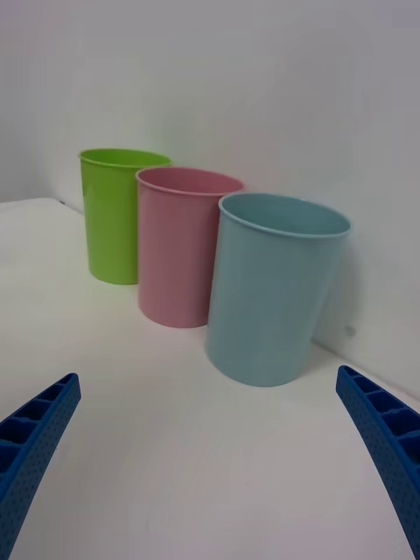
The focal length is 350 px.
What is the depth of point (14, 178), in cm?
116.5
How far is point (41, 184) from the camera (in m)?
1.052
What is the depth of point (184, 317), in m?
0.548
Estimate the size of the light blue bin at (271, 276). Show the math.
Actual span ≈ 26.5 cm
Edge pixels: (268, 386), (286, 197)
Span in pixels = √((286 - 268)² + (386 - 197)²) = 190 px
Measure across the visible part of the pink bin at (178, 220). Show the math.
Actual span ≈ 26.7 cm
Edge pixels: (189, 168), (189, 326)
Span in pixels = 326 - 168 = 158 px
